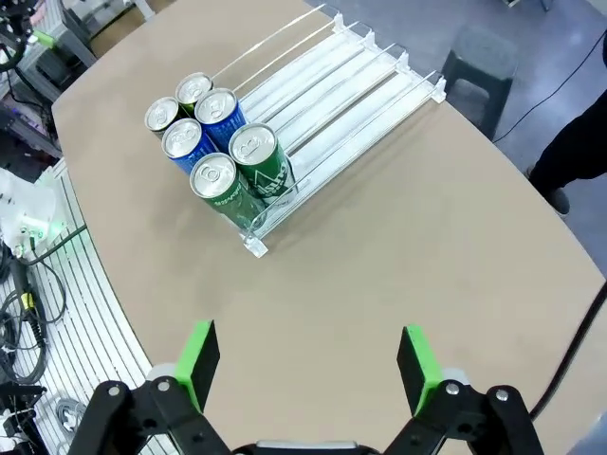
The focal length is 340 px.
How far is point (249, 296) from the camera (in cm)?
44.6
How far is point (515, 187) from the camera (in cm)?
42.0
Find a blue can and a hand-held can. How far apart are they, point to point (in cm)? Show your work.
Blue can: pixel (186, 141), depth ≈ 35.9 cm
Hand-held can: pixel (218, 182), depth ≈ 33.8 cm
Difference across the image ≈ 6.9 cm
Depth difference = 35.9 - 33.8 = 2.1 cm
Straight-line distance = √(difference across the image² + depth difference²) = √(6.9² + 2.1²) = 7.2 cm
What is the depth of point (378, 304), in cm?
41.5
